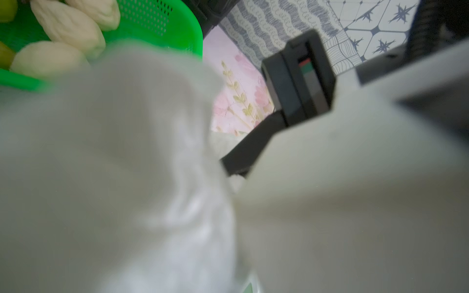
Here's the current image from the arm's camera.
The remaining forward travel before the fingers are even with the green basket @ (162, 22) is 39.1 cm.
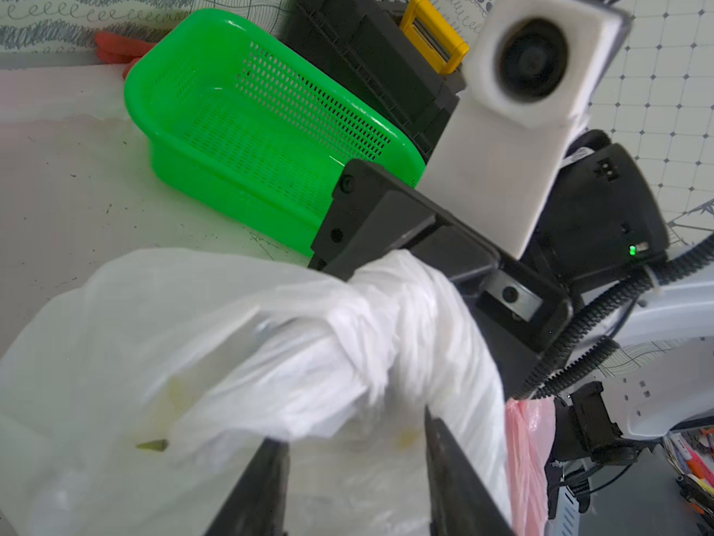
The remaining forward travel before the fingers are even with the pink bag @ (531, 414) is 12.7 cm.
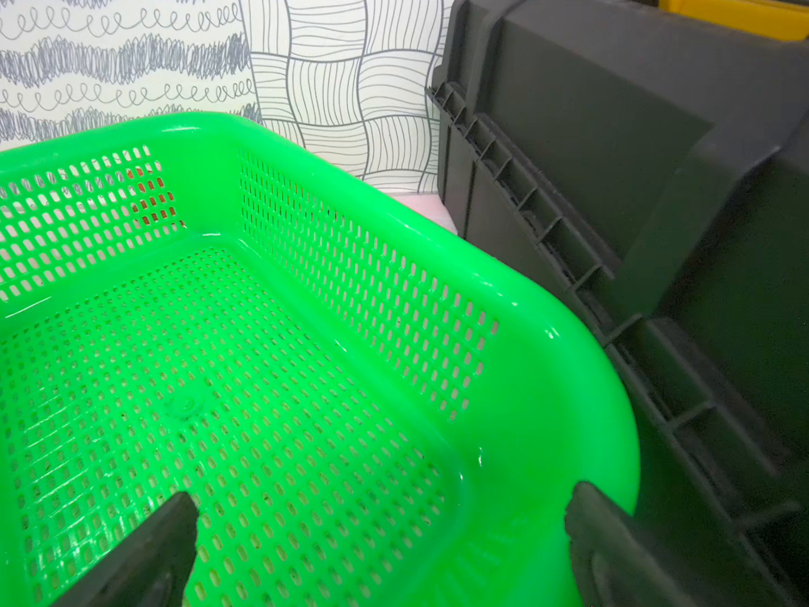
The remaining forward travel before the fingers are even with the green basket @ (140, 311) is 18.7 cm.
